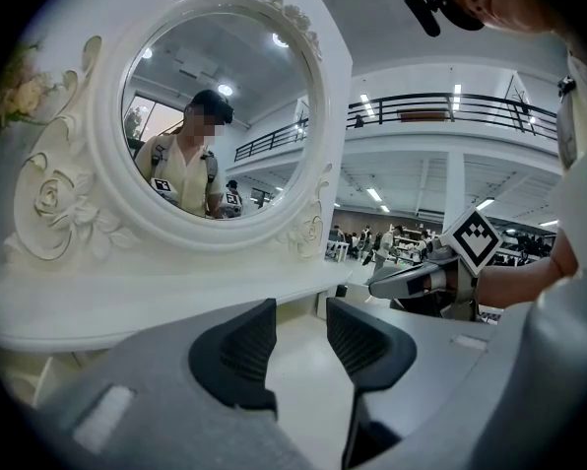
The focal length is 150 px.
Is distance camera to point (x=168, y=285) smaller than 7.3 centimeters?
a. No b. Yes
a
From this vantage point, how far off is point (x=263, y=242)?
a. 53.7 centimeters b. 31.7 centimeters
b
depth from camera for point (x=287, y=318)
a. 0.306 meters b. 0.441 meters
a
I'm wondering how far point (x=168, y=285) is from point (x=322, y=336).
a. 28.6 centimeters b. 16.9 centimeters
a
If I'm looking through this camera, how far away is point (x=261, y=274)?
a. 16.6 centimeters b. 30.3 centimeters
b
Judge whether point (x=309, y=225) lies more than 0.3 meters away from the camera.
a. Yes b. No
a
